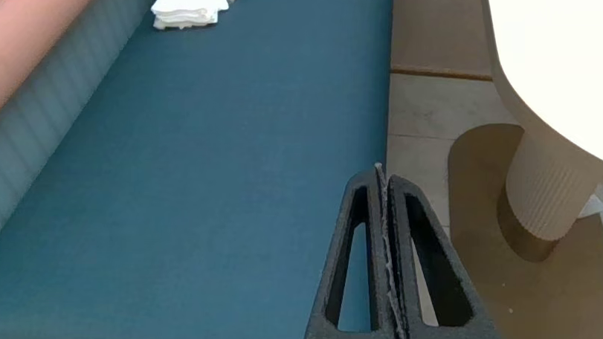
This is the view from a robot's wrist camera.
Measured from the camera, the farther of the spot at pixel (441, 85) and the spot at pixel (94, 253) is the spot at pixel (441, 85).
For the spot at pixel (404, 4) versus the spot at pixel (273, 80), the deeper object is the spot at pixel (404, 4).
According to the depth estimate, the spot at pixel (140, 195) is 0.70 metres from the camera.
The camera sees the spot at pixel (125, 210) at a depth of 0.68 metres.
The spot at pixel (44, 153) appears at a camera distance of 0.76 metres.
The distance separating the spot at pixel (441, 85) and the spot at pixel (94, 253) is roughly 1.20 metres.
